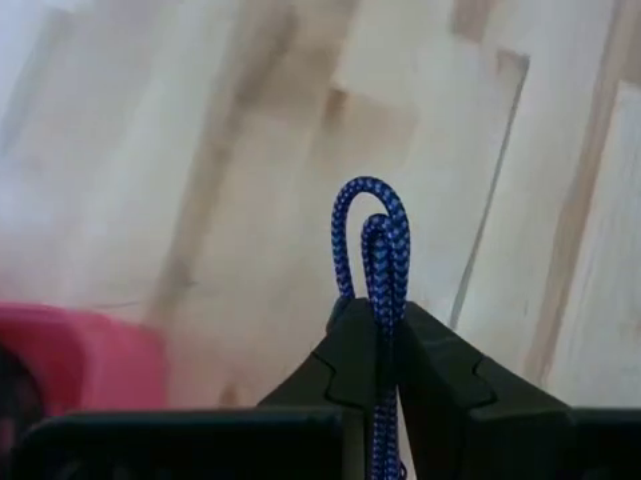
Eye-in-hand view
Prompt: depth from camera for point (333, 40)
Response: 211 millimeters

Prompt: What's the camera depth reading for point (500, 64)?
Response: 204 millimeters

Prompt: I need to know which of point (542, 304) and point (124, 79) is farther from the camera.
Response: Point (124, 79)

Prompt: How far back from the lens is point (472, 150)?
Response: 197 millimeters

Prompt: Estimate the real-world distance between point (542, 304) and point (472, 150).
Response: 76 millimeters

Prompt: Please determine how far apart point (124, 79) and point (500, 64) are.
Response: 182 millimeters

